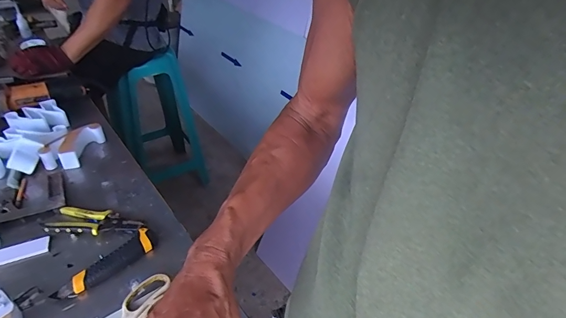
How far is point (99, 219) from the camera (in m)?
0.601
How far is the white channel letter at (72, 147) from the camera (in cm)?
76.1
